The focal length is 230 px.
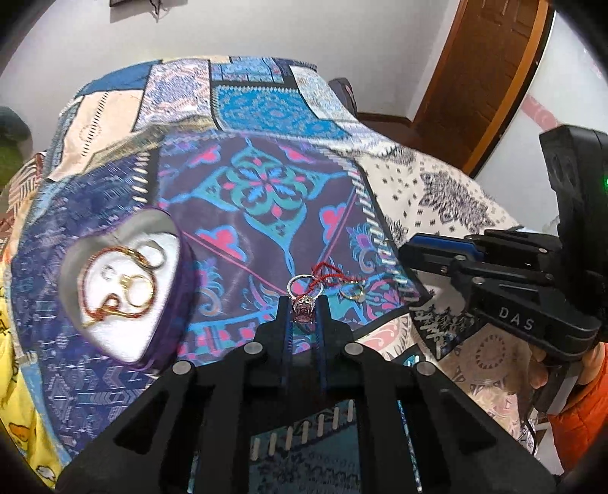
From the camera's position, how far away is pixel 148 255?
0.123m

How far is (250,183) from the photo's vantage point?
0.608 ft

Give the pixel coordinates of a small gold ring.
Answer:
(352, 293)

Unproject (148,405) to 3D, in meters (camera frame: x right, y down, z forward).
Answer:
(-0.045, 0.046, 0.044)

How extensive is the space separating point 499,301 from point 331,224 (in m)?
0.142

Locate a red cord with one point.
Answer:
(326,275)

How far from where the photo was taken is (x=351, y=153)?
0.897 ft

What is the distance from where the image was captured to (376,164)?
250 mm

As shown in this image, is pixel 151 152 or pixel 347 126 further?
pixel 347 126

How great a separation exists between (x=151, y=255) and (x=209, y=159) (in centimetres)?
10.8

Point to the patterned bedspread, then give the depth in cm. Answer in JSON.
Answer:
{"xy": [265, 189], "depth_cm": 18.5}

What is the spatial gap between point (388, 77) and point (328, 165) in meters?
1.823

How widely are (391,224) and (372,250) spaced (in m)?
0.040

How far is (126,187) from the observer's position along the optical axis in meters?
0.157

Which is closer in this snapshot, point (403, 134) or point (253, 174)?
point (253, 174)

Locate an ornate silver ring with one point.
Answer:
(304,294)

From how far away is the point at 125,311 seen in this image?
0.328 ft

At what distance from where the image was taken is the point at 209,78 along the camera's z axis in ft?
1.416

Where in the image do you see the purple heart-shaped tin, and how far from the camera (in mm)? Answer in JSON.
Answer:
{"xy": [125, 288], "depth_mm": 108}

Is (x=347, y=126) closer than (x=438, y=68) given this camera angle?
Yes

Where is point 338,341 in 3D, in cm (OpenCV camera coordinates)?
(1.3, 3.8, 8.6)

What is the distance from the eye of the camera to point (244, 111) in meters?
0.419
